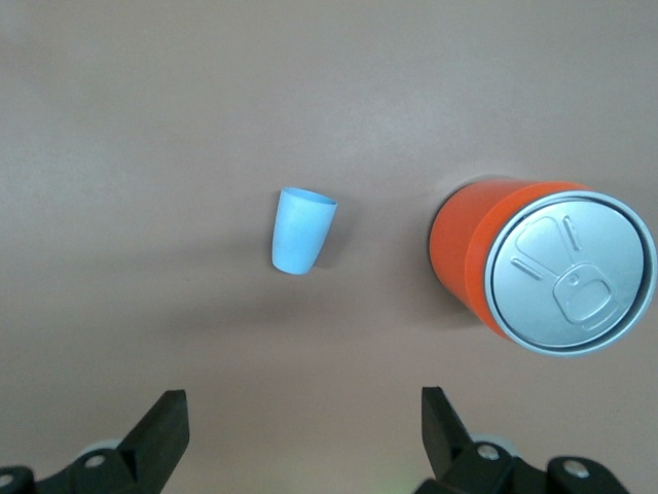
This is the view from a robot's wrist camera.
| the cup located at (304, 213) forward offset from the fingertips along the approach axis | 35.4 cm |
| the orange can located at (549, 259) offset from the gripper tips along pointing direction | 21.6 cm |
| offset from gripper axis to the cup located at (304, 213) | left: 2.0 cm; up: 6.4 cm |
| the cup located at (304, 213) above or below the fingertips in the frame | above |
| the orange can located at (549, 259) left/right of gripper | right |
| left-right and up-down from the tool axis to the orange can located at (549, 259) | right: 22.1 cm; up: 2.4 cm |
